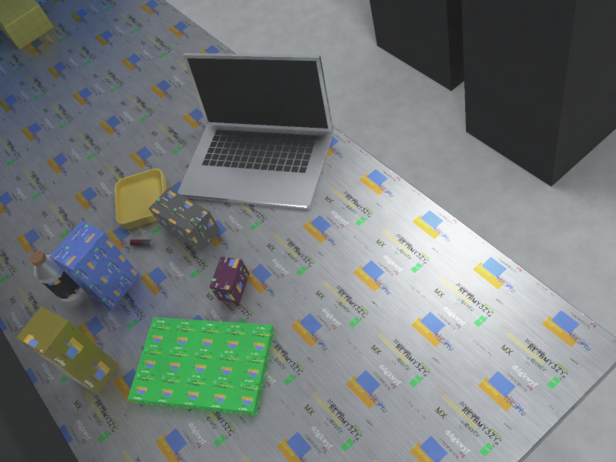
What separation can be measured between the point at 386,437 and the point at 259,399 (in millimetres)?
248

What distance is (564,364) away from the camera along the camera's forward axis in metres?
1.183

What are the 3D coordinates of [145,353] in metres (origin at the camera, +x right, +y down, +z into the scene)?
(-0.327, 0.246, 1.351)

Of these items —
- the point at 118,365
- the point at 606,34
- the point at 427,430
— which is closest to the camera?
the point at 427,430

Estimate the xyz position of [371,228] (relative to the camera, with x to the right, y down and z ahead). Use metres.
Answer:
(0.135, -0.006, 1.427)

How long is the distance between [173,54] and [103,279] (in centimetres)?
77.6

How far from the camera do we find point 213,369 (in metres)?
1.298

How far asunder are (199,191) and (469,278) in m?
0.650

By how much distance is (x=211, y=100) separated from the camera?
1624 mm

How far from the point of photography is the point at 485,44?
2065mm

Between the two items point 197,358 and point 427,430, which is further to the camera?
point 197,358

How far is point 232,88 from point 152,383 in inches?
27.40

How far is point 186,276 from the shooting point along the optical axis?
146.1cm

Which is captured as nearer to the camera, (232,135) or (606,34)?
(232,135)

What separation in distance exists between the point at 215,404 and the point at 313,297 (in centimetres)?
28.4

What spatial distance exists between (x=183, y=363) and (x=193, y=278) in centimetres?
20.6

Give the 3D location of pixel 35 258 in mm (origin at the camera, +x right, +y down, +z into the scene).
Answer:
(-562, 56, 1390)

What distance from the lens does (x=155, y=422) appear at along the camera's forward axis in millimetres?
1289

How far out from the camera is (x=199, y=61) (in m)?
1.545

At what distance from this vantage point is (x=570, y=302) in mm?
2054

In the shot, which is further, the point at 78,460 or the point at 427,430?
the point at 78,460

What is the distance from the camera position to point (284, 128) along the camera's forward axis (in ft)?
5.322

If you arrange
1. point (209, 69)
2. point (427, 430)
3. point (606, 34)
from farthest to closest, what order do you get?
point (606, 34) > point (209, 69) > point (427, 430)
